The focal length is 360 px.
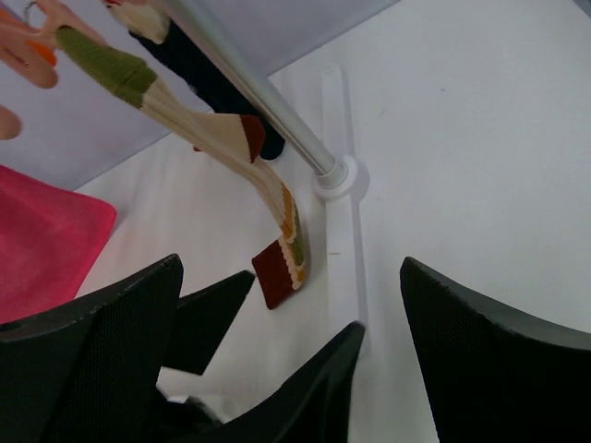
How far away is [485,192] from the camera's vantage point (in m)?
0.318

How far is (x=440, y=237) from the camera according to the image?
32.0 centimetres

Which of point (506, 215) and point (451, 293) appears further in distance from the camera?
point (506, 215)

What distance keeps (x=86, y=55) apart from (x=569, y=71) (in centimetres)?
38.8

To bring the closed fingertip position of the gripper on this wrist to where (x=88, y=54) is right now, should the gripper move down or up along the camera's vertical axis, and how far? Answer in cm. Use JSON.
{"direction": "up", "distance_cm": 10.4}

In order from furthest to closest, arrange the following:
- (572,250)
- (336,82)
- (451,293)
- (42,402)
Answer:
(336,82) > (572,250) > (451,293) > (42,402)

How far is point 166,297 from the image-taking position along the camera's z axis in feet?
0.430

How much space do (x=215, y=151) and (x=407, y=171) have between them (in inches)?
8.02

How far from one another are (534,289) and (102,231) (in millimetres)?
605

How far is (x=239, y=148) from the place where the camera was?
0.922 feet

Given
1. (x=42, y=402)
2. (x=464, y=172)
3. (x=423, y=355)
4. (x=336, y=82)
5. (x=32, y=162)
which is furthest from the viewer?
(x=32, y=162)

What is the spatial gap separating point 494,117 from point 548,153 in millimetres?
63

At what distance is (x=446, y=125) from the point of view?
1.211ft

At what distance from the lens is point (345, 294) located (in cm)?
32.1

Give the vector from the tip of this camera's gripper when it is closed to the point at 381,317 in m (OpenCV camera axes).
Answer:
(0.077, 0.066, 0.165)

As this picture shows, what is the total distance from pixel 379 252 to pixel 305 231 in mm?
92

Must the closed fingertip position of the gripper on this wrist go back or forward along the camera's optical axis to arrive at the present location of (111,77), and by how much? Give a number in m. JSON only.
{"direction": "forward", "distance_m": 0.041}

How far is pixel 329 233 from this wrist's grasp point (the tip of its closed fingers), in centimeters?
21.4

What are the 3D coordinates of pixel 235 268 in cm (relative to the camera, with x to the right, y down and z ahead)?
(-7.4, 5.6, 43.2)

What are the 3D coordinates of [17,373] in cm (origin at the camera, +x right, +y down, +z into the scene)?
(-4.8, 2.6, 6.2)

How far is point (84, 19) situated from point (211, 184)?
0.984ft

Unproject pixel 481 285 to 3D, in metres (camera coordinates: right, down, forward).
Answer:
(0.146, 0.051, 0.285)

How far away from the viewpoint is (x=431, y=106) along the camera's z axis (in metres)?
0.390

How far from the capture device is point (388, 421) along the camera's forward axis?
10.83 inches

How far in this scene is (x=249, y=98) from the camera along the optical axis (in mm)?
283

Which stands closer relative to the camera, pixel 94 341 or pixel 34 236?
pixel 94 341

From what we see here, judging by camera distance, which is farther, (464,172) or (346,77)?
(346,77)
